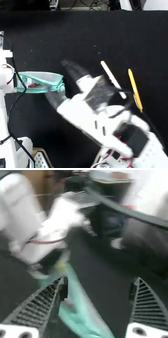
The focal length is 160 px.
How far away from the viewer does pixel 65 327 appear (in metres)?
0.344

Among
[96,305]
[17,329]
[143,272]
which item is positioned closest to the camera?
[17,329]

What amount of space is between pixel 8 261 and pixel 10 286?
10.7cm

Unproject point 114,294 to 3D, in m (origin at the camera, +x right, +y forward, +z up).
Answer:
(0.079, 0.429, -0.106)

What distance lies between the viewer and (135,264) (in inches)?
21.20

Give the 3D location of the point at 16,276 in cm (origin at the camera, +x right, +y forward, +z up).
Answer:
(-18.5, 44.0, -6.1)

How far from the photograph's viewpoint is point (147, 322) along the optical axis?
83 millimetres

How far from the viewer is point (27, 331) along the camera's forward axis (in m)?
0.073

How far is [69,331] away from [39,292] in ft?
0.893

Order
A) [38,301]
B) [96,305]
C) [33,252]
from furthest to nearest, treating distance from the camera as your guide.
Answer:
[96,305] → [33,252] → [38,301]

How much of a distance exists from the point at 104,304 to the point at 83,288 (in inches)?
2.69

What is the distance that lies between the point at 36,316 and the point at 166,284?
0.476m

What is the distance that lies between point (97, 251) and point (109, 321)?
10.21 inches

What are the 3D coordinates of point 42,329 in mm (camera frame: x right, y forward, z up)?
(-20, 78, -36)

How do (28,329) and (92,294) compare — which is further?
(92,294)

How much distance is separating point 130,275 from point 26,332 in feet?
1.484

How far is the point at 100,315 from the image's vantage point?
37.4cm

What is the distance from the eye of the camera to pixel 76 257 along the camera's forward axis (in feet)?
1.752

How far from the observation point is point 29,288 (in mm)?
413

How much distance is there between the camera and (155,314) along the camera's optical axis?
8.7 centimetres

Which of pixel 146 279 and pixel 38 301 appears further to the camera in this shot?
pixel 146 279

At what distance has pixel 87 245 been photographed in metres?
0.595
